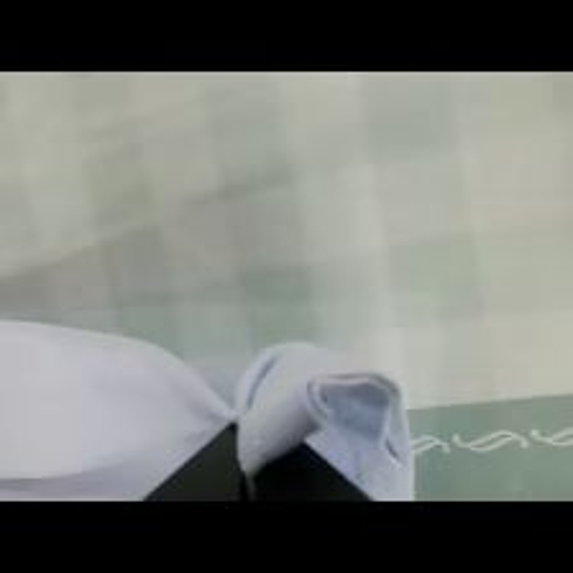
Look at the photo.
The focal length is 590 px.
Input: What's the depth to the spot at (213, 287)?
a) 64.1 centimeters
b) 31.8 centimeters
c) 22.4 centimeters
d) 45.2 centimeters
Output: b
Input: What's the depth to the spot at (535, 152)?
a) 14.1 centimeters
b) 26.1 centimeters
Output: b
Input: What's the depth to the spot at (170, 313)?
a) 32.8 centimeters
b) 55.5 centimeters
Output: a
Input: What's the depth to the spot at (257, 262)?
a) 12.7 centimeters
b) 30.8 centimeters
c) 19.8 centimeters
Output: b
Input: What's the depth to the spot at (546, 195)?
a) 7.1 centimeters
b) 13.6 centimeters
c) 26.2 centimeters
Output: c
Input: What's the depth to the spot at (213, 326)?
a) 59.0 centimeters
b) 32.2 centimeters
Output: b
